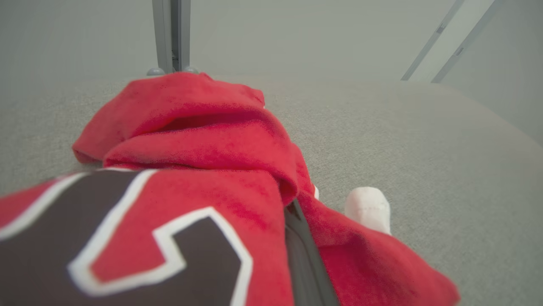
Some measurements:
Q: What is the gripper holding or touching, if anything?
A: It appears to be touching soft fabric
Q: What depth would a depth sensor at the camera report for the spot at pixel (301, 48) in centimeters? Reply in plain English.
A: Estimated at 67.0 cm.
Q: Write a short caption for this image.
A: Red fabric with black and white design
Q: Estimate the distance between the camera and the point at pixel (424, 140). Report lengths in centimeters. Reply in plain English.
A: Somewhere near 24.3 cm.
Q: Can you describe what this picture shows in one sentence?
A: A bunched-up red cloth with a large black and white design lies across a grey surface, with a rounded white object beside it and metal posts in the background.
